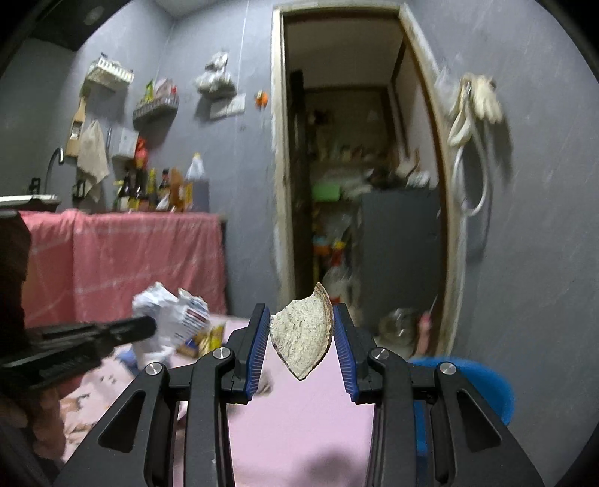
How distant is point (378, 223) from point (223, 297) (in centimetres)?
85.0

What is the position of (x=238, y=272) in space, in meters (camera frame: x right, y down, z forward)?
(-0.242, 0.096, 0.929)

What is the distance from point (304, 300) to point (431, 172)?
1544 millimetres

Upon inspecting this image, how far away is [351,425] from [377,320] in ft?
3.717

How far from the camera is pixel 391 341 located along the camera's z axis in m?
0.985

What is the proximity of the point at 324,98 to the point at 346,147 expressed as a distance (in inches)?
23.68

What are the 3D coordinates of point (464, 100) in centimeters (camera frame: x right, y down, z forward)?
(60.9, -54.4, 53.5)

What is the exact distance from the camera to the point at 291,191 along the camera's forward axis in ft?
3.086

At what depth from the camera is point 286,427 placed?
19.3cm

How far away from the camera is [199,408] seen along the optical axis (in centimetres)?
5.1

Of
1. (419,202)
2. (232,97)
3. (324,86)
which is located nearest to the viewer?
(232,97)

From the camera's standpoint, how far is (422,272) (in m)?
1.155

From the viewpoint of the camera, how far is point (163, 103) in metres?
0.804

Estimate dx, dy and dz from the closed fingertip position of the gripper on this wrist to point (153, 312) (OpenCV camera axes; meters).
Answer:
(-0.121, 0.016, 0.031)

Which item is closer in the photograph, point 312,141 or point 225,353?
point 225,353

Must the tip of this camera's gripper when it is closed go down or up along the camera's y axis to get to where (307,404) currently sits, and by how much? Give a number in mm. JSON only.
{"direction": "down", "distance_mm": 149}

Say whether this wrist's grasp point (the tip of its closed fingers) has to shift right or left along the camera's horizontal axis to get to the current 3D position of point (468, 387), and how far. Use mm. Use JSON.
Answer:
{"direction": "right", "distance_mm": 58}

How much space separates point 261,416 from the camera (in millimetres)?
210

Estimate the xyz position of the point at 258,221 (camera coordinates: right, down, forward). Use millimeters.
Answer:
(-150, -112, 895)

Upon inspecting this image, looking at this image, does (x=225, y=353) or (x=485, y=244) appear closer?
(x=225, y=353)

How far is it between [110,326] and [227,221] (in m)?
0.824

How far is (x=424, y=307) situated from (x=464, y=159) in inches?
33.20

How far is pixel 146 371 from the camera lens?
61 mm

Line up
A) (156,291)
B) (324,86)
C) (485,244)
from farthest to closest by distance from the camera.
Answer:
(324,86) → (485,244) → (156,291)

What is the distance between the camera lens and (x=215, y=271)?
0.792 metres

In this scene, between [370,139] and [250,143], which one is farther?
[370,139]

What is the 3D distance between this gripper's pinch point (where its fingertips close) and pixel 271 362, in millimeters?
254
